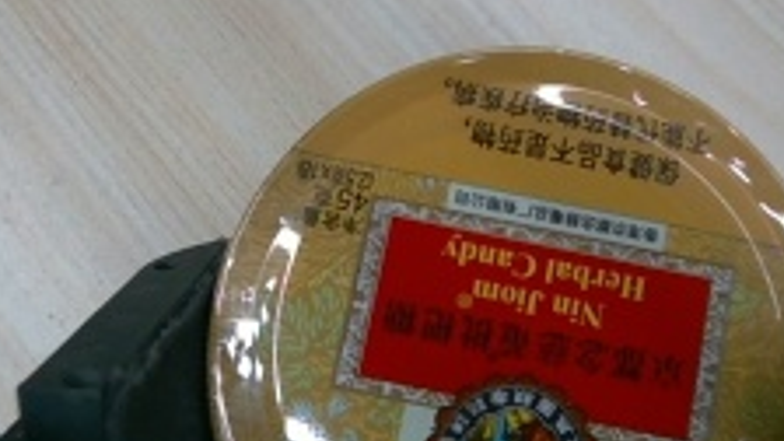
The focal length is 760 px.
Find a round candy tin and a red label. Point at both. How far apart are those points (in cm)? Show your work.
Round candy tin: pixel (526, 362), depth: about 6.9 cm
Red label: pixel (495, 306), depth: about 7.0 cm
Offset across the image: about 0.6 cm
Depth offset = 7.0 - 6.9 = 0.1 cm
Total distance = sqrt(offset across the image^2 + depth offset^2) = sqrt(0.6^2 + 0.1^2) = 0.6 cm
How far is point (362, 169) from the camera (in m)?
0.07
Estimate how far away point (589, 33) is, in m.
0.17
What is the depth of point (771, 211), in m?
0.07
